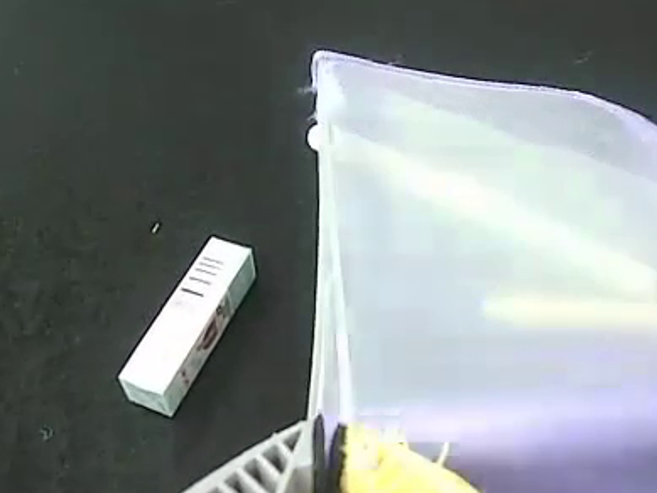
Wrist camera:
How far does the camera sit from pixel (252, 198)? No need to be exact.
=> 30 centimeters
Pixel (78, 338) and pixel (507, 134): distance? No need to be exact.
=> 17 centimeters
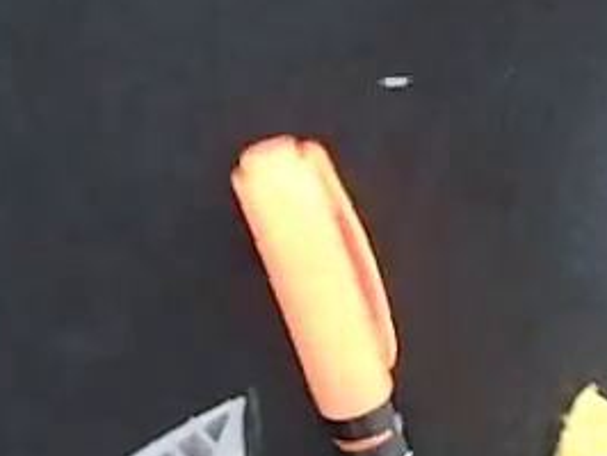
How far does the camera sit from pixel (117, 322)? No need to be exact.
=> 15 centimeters
Pixel (103, 434) and pixel (206, 272): distance? No need to be exact.
=> 3 centimeters
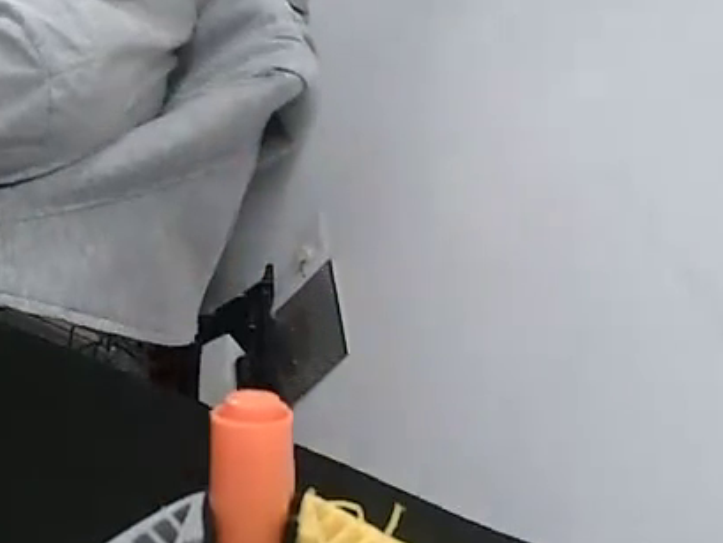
How far does the camera sit from pixel (9, 211)? No need to be exact.
=> 61 centimeters
Pixel (172, 416) and pixel (66, 275): distance? No need to be exact.
=> 16 centimeters
